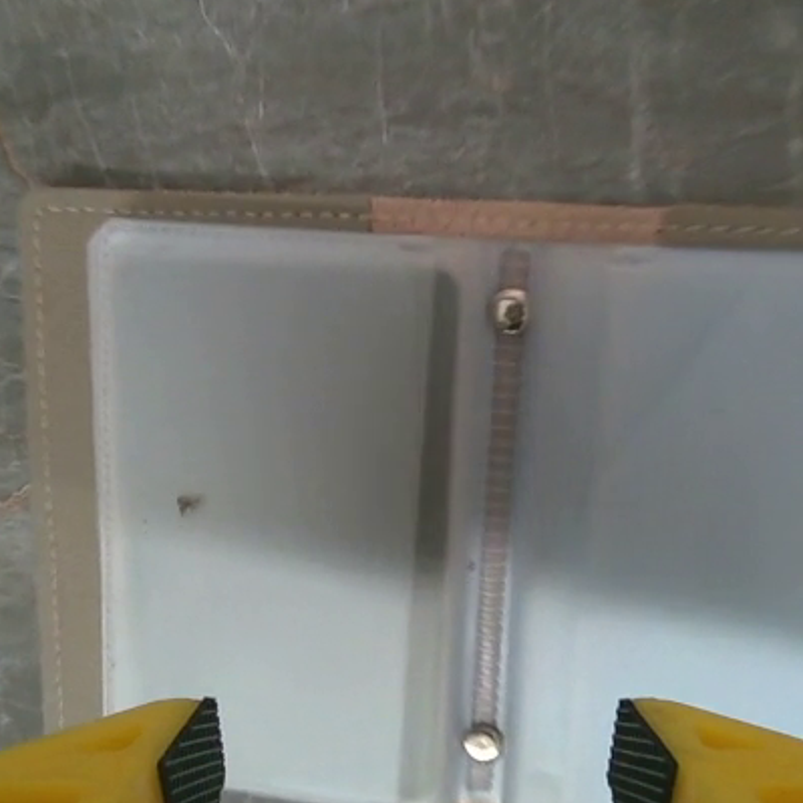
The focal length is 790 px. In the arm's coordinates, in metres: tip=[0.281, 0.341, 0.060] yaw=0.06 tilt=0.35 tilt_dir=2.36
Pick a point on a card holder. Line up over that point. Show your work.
Card holder: at (65, 467)
Where the gripper would land: (466, 615)
Gap right in the image ≈ -0.075 m
Gap up in the image ≈ 0.020 m
Image right, in the arm's axes = (cos(yaw), sin(yaw)) = (cos(0.06), sin(0.06)) = (0.998, 0.060)
Image up, in the arm's axes = (-sin(yaw), cos(yaw)) = (-0.060, 0.998)
Move = gap right × image right + gap up × image up = -0.075 × (0.998, 0.060) + 0.020 × (-0.060, 0.998) = (-0.076, 0.015) m
New position = tip + move = (0.281, 0.341) + (-0.076, 0.015) = (0.205, 0.356) m
Distance to move = √((-0.076)² + 0.015²) = 0.077 m
Lined up already (within 0.02 m)? 0.077 ≥ 0.02, so no
